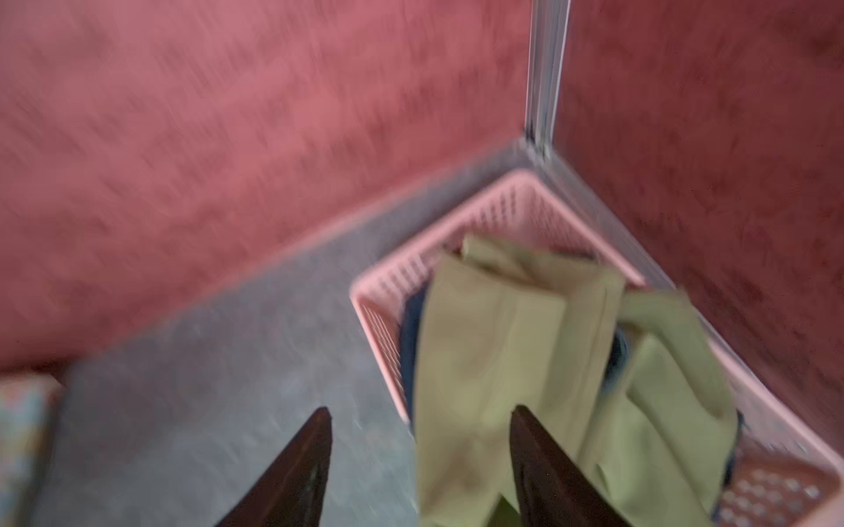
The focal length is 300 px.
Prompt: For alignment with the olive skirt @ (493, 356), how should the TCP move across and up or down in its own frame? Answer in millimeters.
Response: 57 millimetres to the right / 72 millimetres down

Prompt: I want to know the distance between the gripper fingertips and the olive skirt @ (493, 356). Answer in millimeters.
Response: 140 millimetres

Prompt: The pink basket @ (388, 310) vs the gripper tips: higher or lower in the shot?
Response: higher

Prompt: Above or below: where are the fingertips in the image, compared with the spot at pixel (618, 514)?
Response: above

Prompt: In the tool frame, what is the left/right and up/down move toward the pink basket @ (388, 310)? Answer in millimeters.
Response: 40 millimetres to the left / 148 millimetres down

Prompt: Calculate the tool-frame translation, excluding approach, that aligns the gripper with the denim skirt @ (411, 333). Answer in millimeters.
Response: 7 millimetres to the left / 127 millimetres down

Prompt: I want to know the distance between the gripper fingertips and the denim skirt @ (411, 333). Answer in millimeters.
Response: 234 millimetres

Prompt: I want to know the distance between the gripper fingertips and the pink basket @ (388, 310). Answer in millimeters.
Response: 305 millimetres

